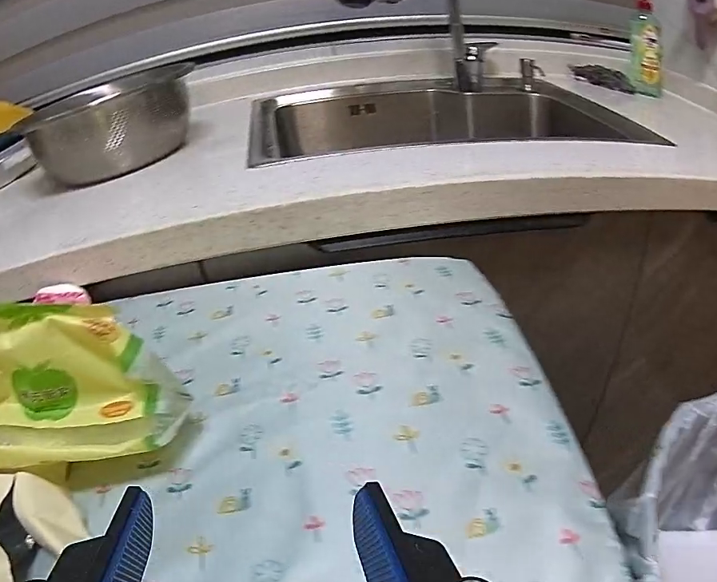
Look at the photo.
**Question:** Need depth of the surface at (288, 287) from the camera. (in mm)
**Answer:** 437

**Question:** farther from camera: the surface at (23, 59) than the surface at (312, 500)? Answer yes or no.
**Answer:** yes

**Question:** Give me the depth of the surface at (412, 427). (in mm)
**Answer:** 291

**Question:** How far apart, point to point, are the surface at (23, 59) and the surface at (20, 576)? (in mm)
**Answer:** 1003

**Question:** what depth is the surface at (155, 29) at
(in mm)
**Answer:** 827

